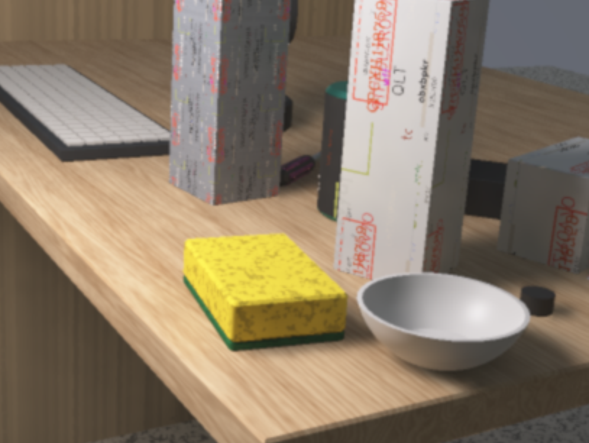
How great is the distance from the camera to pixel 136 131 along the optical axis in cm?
103.2

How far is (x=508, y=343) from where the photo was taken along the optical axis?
0.575 metres

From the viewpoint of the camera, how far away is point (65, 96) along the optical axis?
1.174 meters

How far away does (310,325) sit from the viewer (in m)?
0.610

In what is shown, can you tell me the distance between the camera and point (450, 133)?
0.692 meters

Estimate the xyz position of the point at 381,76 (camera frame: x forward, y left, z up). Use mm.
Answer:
(681, -59, 98)

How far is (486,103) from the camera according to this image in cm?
138.4

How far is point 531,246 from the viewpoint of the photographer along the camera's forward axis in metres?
0.782

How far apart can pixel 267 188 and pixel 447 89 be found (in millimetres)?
264

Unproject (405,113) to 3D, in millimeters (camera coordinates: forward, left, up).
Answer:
(678, -75, 72)

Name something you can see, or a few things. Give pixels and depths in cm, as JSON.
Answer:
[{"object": "box", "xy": [408, 129], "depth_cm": 68.0}]

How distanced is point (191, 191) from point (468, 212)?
243 millimetres

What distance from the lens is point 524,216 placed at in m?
0.780
